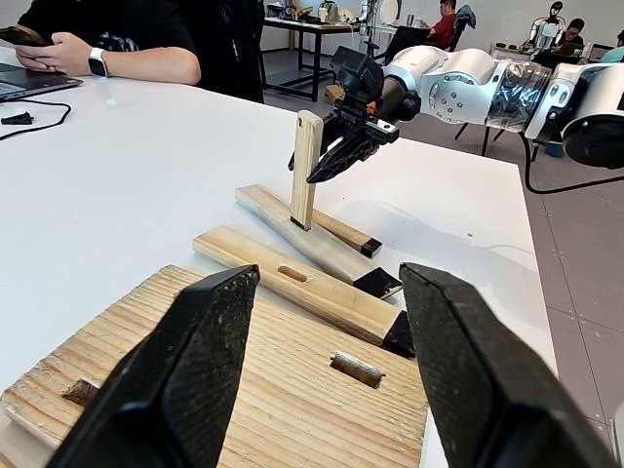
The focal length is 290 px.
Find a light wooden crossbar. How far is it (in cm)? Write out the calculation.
Position in the image: (305, 166)
Opposite edges: (299, 227), (311, 112)
Size in pixels = sqrt((311 - 299)**2 + (227 - 112)**2) = 116 px
Physical size ~ 11.6 cm
Depth = focal length * physical size / size in pixels = 290 * 11.6 / 116 = 29.0 cm
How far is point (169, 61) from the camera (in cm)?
75.4
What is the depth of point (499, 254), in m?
0.363
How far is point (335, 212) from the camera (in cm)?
38.3
